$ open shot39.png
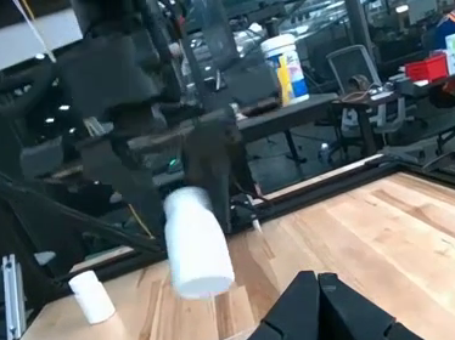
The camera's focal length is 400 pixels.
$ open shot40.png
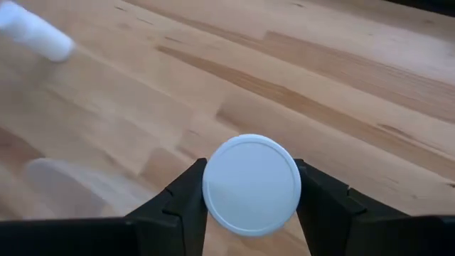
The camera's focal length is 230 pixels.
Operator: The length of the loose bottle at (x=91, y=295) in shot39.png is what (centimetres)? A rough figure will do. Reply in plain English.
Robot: 8 centimeters.
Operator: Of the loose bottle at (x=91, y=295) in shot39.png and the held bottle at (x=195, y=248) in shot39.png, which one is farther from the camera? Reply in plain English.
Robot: That would be the loose bottle.
